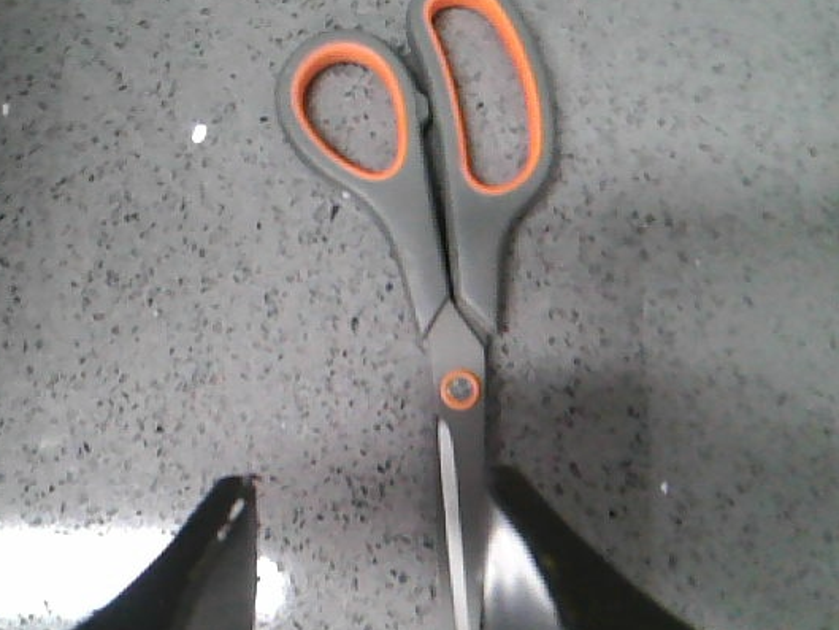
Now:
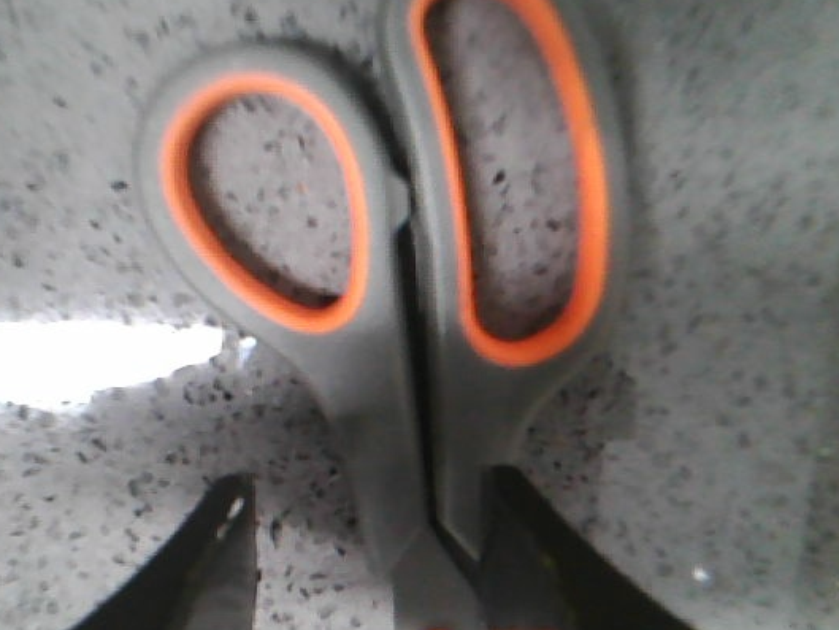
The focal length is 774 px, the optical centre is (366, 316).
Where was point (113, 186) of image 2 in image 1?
[260, 120]
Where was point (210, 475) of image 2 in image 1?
[314, 287]
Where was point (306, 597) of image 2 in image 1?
[375, 365]
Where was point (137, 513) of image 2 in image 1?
[269, 312]
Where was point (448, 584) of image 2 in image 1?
[464, 339]
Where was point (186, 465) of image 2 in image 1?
[299, 283]
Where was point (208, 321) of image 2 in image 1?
[312, 194]
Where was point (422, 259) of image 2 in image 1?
[437, 141]
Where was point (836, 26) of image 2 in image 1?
[663, 17]
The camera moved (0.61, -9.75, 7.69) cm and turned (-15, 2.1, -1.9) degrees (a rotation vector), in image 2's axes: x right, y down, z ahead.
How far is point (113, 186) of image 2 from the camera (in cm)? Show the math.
Match in image 1: (260, 120)
Lens distortion: small
Corrected for the turn = (260, 120) rotated by (15, -2.1, 1.9) degrees = (228, -123)
Disparity in y = -123 - 186 = -309 px
Pixels from centre = -123 - 316 = -439 px
Depth = (focal length * move down - pixels from centre * move ahead) / disparity = (774 * (-9.75) - (-439) * 7.69) / (-309) = (-7546.5 - (-3375.91)) / (-309) = -4170.59 / (-309) = 13.5 cm
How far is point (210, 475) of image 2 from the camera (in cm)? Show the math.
Match in image 1: (314, 287)
Lens distortion: small
Corrected for the turn = (314, 287) rotated by (15, -2.1, 1.9) degrees = (287, 74)
Disparity in y = 74 - 475 = -401 px
Pixels from centre = 74 - 316 = -242 px
Depth = (focal length * move down - pixels from centre * move ahead) / disparity = (774 * (-9.75) - (-242) * 7.69) / (-401) = (-7546.5 - (-1860.98)) / (-401) = -5685.52 / (-401) = 14.2 cm
